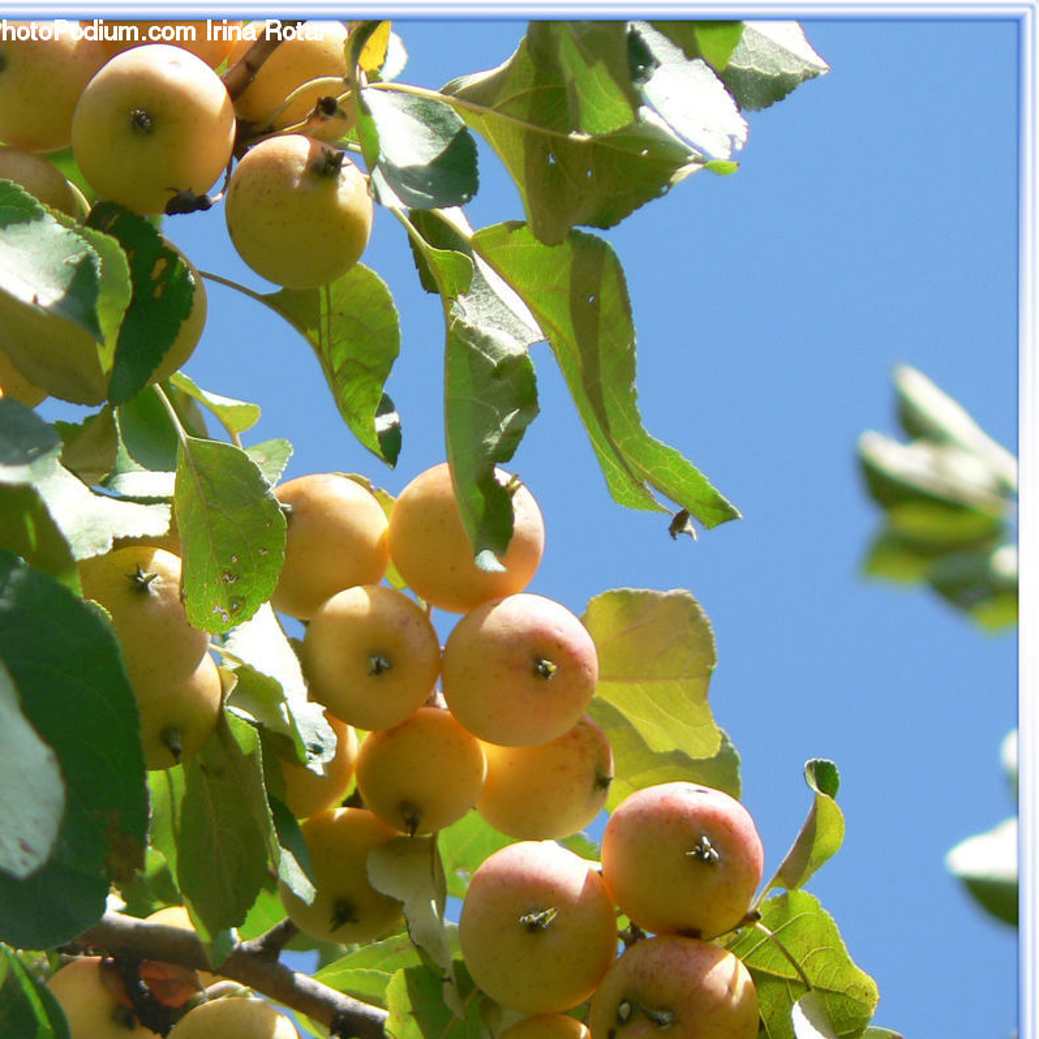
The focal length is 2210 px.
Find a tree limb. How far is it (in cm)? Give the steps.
Position in the image: (241, 970)
Edges: (98, 923), (385, 1020)
Apparent size = sqrt((385 - 98)^2 + (1020 - 923)^2) = 303 px
Physical size ≈ 8.2 cm
Depth = focal length * physical size / apparent size = 2210 * 8.2 / 303 = 59.8 cm
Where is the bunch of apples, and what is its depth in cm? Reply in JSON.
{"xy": [527, 793], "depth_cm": 57.7}
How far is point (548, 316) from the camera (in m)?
0.548
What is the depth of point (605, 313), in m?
0.538
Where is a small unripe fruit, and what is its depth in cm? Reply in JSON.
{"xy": [674, 1021], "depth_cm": 52.4}
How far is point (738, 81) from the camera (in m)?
0.530
